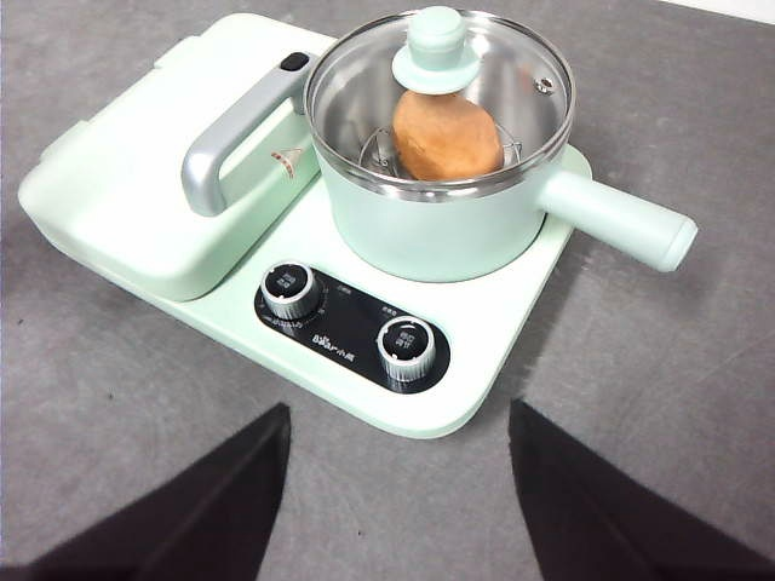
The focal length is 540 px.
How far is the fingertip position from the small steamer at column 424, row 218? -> 19.1 cm.
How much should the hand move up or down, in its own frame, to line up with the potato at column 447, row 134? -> Up 4.1 cm.
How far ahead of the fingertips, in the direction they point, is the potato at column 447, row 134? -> 22.1 cm.
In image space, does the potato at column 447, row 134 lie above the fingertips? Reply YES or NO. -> YES.
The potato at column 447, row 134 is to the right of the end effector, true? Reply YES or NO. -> YES.
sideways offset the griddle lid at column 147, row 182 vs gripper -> Left 17.0 cm.
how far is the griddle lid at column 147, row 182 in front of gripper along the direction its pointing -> 27.0 cm.
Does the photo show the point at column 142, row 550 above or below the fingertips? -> Below.
